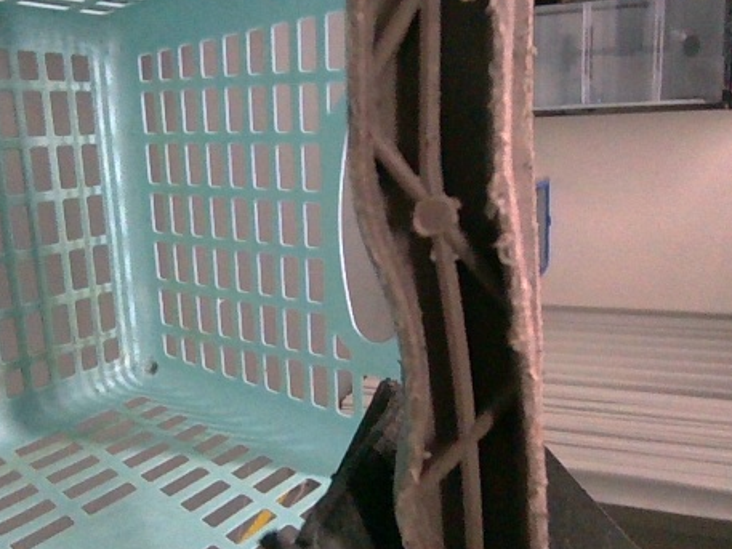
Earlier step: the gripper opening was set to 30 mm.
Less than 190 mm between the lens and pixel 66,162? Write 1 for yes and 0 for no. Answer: 0
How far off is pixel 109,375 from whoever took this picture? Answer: Roughly 374 mm.
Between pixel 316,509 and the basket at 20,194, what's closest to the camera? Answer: Pixel 316,509.
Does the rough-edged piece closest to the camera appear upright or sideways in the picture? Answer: It appears upright, running from top to bottom.
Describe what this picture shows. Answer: A close-up of a rough-edged, ribbed piece, probably part of the gripper, stands in front of a teal slotted plastic basket on the left and a pale wall on the right.
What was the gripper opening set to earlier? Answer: 30 mm
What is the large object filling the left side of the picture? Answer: It is a teal plastic basket with rectangular slots.
